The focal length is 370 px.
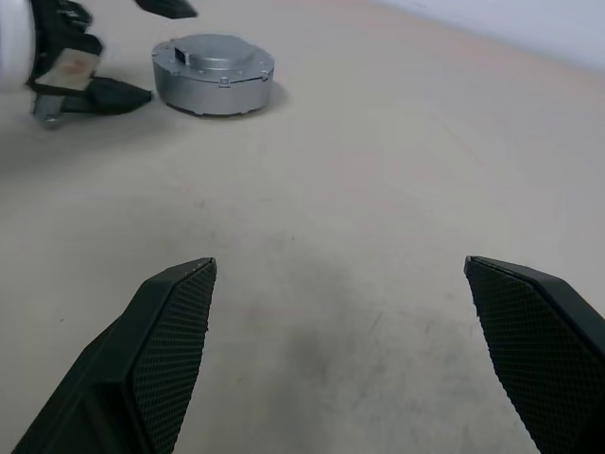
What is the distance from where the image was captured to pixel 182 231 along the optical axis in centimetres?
19.7

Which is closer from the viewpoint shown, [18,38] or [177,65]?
[18,38]

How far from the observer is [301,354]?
0.512 ft

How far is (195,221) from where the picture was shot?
0.204m

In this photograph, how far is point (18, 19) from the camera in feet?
0.585

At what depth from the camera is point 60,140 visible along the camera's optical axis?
24.6 centimetres

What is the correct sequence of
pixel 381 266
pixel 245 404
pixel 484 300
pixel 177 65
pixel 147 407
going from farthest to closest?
pixel 177 65 → pixel 381 266 → pixel 245 404 → pixel 484 300 → pixel 147 407

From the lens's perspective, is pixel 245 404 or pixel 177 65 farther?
pixel 177 65

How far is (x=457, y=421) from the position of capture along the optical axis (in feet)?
0.468

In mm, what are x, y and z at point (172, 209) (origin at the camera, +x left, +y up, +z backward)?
(71, 10, -210)

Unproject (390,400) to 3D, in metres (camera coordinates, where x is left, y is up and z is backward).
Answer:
(-0.036, -0.068, -0.147)

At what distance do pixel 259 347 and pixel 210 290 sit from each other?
0.065 meters

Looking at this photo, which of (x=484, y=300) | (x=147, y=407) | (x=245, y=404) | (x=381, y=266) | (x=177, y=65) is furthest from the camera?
(x=177, y=65)

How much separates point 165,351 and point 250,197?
0.533ft

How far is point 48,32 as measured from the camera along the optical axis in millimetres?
188

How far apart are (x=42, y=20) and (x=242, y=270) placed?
0.163m

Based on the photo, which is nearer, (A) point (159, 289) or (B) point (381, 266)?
(A) point (159, 289)

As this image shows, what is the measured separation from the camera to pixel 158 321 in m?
0.068

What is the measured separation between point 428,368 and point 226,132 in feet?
0.700

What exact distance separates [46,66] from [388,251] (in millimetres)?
209

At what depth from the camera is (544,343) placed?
0.071m

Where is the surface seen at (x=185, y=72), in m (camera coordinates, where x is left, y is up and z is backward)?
(0.082, 0.112, -0.268)

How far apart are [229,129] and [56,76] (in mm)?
118
